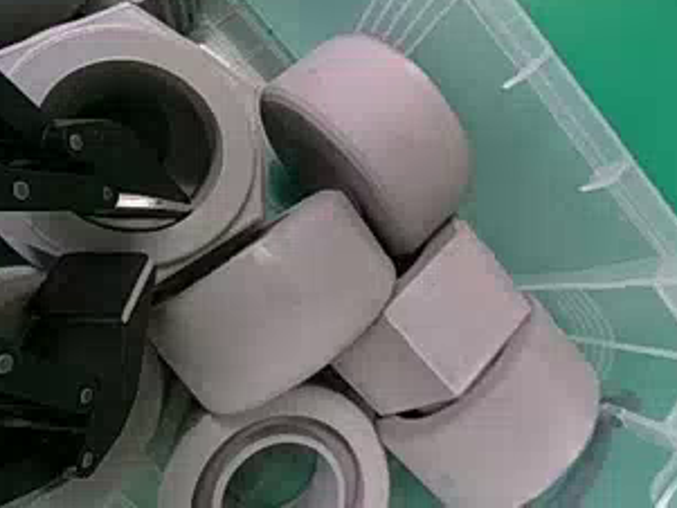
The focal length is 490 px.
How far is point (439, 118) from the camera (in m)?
0.190
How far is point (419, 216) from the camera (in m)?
0.201
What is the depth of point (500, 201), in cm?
22.2
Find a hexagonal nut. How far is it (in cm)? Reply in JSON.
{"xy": [423, 354], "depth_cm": 19.4}
